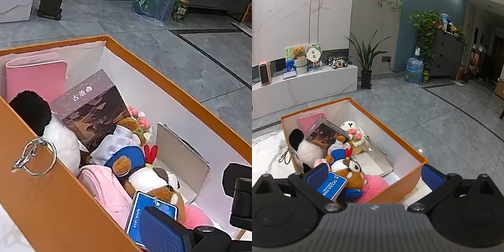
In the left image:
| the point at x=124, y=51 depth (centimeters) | 44 |
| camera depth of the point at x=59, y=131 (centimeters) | 29 |
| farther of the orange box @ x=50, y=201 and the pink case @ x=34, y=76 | pink case |
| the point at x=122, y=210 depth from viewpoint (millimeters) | 255 |
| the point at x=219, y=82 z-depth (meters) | 1.83 |
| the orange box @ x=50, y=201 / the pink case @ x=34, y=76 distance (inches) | 6 |
